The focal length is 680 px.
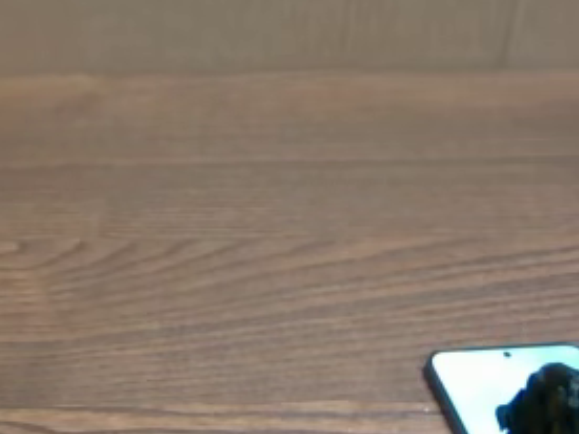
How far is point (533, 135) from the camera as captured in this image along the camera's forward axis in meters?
0.55

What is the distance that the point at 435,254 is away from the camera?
413 mm

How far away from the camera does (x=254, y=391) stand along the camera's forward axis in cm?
31.5

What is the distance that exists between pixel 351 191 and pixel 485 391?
0.551 feet

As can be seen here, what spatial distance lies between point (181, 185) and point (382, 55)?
271 mm

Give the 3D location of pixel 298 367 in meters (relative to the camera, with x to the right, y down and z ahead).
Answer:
(0.003, 0.070, 0.331)

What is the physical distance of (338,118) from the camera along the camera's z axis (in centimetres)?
54.6

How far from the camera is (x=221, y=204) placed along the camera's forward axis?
17.11 inches

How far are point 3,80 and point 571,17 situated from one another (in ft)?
1.66

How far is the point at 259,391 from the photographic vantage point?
31.6 centimetres

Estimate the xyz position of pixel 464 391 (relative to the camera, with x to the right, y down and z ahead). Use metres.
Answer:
(0.074, 0.075, 0.326)

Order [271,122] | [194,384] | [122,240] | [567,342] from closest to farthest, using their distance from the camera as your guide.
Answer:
[194,384] < [567,342] < [122,240] < [271,122]

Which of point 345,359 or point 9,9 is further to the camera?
point 9,9

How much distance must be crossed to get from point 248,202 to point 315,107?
0.15 m

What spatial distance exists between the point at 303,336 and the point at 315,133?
0.701 ft

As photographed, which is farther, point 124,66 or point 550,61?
point 550,61

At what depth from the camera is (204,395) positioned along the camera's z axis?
12.18 inches

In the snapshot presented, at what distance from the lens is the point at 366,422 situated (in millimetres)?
310

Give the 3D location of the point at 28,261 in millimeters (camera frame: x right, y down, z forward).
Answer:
(-147, 26, 370)

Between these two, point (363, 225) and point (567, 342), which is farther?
point (363, 225)

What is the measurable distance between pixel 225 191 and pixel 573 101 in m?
0.32

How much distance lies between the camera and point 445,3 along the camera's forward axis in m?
0.62

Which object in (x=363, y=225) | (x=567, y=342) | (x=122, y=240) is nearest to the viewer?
(x=567, y=342)
